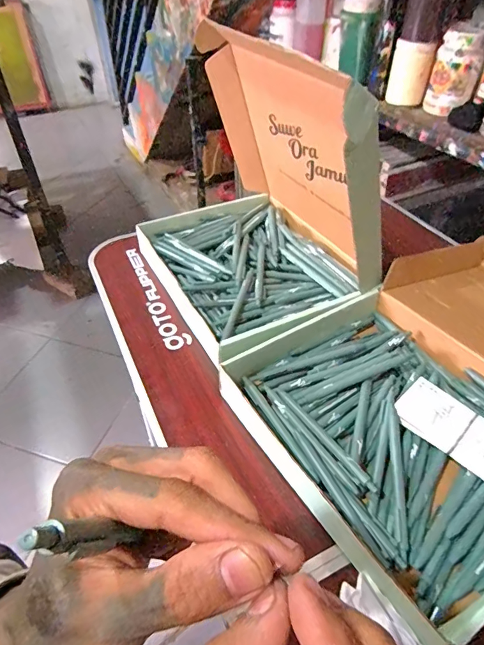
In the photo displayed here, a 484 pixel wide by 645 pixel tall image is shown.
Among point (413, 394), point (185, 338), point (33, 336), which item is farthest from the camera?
point (33, 336)

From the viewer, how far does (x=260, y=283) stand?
0.59 metres

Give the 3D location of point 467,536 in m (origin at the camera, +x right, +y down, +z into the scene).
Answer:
(0.194, 0.185, 0.361)

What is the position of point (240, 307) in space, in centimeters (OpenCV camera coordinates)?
(-0.2, -2.0, 55.5)

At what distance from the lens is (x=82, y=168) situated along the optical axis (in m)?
2.34

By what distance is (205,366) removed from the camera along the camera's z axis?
53.5cm

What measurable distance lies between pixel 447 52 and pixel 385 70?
150 millimetres

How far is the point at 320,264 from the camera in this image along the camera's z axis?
610 mm

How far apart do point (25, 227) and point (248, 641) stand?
1624 mm

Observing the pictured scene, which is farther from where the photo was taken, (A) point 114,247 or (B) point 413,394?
(A) point 114,247

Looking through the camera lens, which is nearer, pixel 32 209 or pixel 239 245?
pixel 239 245

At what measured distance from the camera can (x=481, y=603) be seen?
33.4 centimetres

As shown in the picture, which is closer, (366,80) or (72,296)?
(366,80)

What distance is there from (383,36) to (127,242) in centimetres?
76.9

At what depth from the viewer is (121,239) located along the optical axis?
711mm

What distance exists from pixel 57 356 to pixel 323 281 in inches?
48.67

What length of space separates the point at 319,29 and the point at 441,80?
0.52 metres

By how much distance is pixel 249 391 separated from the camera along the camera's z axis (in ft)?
1.55

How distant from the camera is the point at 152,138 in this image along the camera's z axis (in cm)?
207.2

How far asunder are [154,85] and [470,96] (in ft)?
4.35

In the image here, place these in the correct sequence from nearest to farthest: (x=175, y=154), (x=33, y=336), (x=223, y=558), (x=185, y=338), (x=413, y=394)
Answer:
(x=223, y=558), (x=413, y=394), (x=185, y=338), (x=33, y=336), (x=175, y=154)

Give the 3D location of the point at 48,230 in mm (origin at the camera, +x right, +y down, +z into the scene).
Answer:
(-730, -348, 1573)

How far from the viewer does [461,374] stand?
49.3cm
